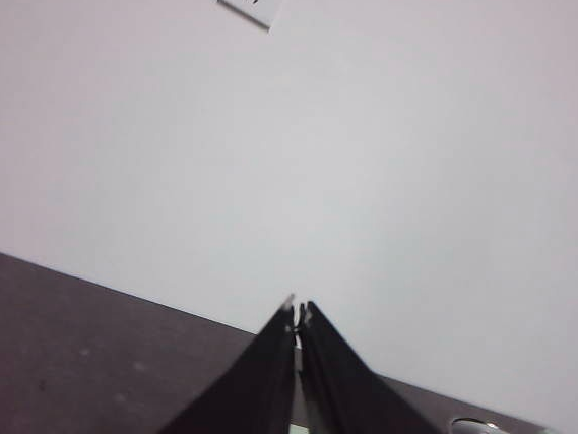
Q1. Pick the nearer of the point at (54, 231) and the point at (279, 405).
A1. the point at (279, 405)

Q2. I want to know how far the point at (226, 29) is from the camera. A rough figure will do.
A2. 69cm

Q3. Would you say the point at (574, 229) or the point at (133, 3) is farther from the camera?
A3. the point at (574, 229)

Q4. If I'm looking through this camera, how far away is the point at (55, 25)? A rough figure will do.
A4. 64cm

